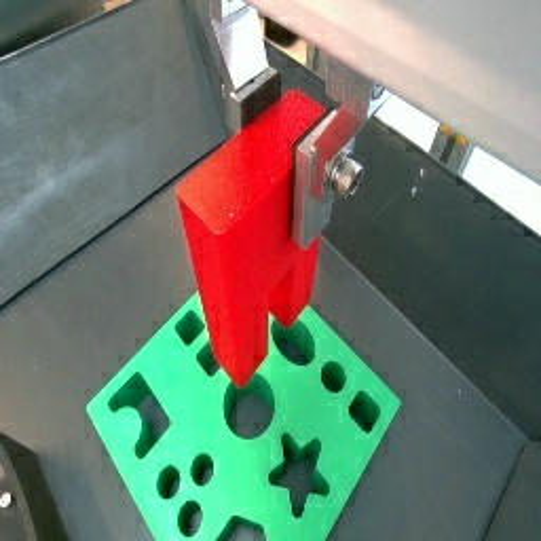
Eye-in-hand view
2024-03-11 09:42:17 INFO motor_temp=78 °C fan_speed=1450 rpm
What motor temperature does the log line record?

The log line records a motor temperature of 78 °C.

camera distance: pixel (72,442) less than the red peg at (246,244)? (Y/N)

N

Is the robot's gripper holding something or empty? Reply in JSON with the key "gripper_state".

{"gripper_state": "holding something"}

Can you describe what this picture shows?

A metal gripper holds a red two-pronged block above a green board with holes of various shapes, inside a dark grey bin.

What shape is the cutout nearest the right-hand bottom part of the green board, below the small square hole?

A five-pointed star

